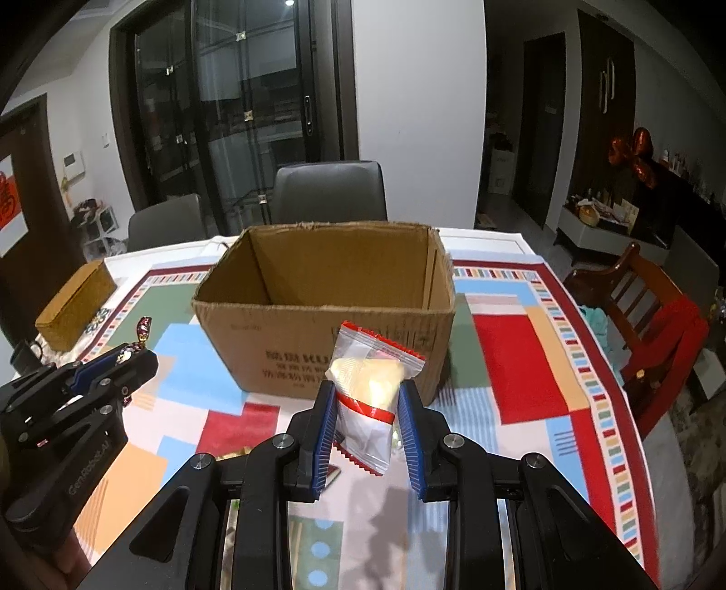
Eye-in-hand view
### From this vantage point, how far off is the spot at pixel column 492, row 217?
251 cm or so.

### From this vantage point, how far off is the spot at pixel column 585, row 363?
32 cm or so.

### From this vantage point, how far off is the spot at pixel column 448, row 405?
30 cm or so.

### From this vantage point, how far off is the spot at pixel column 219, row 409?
30 cm or so.

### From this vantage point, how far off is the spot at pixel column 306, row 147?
124 cm or so.

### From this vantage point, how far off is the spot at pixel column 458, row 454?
7 cm or so.

